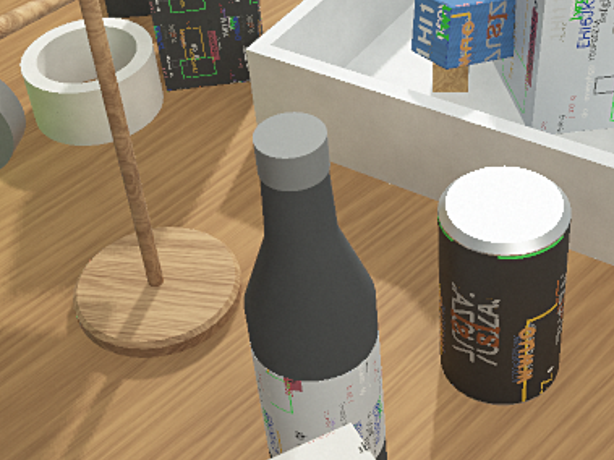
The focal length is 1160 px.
Measured in 3D, the distance from the spot at (295, 229) to the spot at (485, 381) is 20.0 cm.
Between the spot at (10, 78) and the spot at (101, 420), the nearer to the camera turns out to be the spot at (101, 420).
From where the picture was taken, the spot at (256, 413) is about 65.4 cm away.
The distance separating the spot at (10, 78) and the spot at (256, 413) is roughly 41.1 cm.
As the crow flies, the spot at (101, 420) to the spot at (520, 230) is 26.2 cm.
